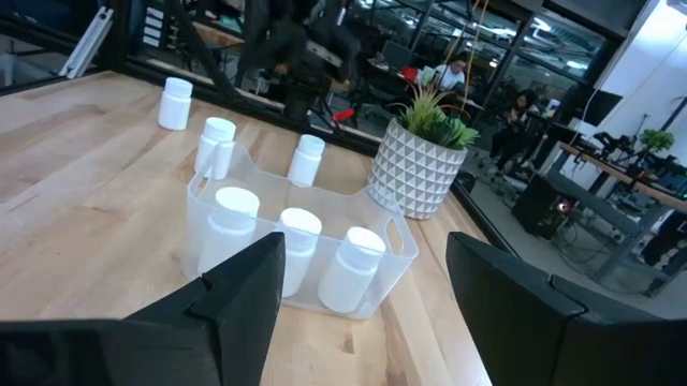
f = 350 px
[request] Reading the photo row by row from the top, which of the plant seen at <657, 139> or the bottle seen at <351, 271> would you reach first?
[reply] the plant
[request] If the arm drove the camera straight at either of the plant or the bottle seen at <351, 271> at the same speed, which would leave less time to stop before impact?
[reply] the bottle
[request] Suppose a coordinate system puts the plant at a lower x than the bottle seen at <351, 271>. Toward which image side, left or right, does x increase?
[reply] left
[request] If the bottle seen at <351, 271> tows the plant behind it, which way is the pair heading in the image, left or right?
[reply] left
[request] If the robot collected items in top-down order as shown in the photo, which of the bottle seen at <351, 271> or the plant would be collected earlier?
[reply] the plant
